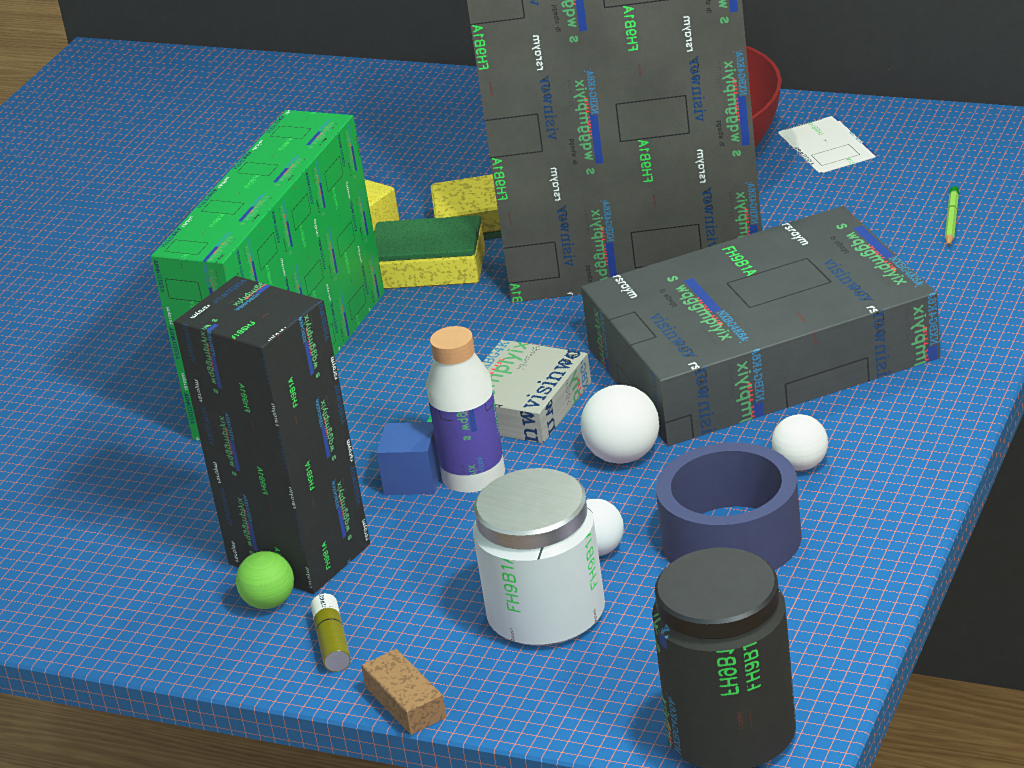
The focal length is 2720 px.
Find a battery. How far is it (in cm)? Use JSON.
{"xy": [330, 633], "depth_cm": 181.8}
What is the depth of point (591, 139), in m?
2.10
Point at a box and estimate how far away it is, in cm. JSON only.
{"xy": [761, 323], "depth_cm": 199.7}
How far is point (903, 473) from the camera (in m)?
1.92
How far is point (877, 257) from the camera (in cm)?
205.4
